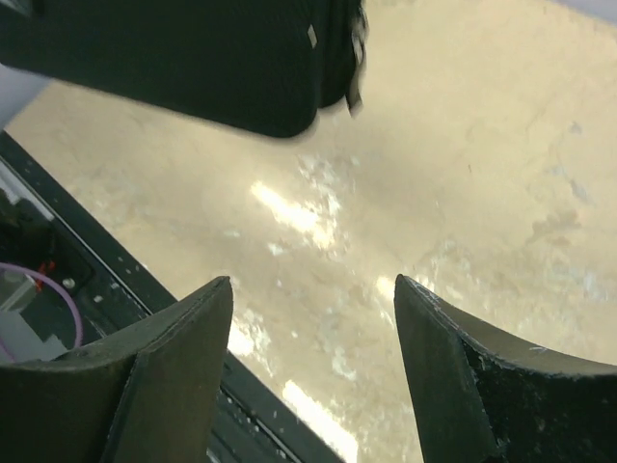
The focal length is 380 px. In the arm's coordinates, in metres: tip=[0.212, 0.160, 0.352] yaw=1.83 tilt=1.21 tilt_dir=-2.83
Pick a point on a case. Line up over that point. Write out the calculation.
Case: pixel (194, 58)
Going straight down, the gripper lands at: (358, 341)
Error right in the picture ~ -0.043 m
Error up in the picture ~ 0.086 m
Picture right, in the arm's axes = (cos(yaw), sin(yaw)) = (cos(1.83), sin(1.83)) = (-0.256, 0.967)
Picture up, in the arm's axes = (-sin(yaw), cos(yaw)) = (-0.967, -0.256)
Move = error right * picture right + error up * picture up = -0.043 * (-0.256, 0.967) + 0.086 * (-0.967, -0.256) = (-0.072, -0.064) m
Target = tip + move = (0.212, 0.160) + (-0.072, -0.064) = (0.140, 0.096) m
Length of the move = sqrt((-0.072)**2 + (-0.064)**2) = 0.096 m
Lined up already (within 0.02 m)? 0.096 >= 0.02, so no
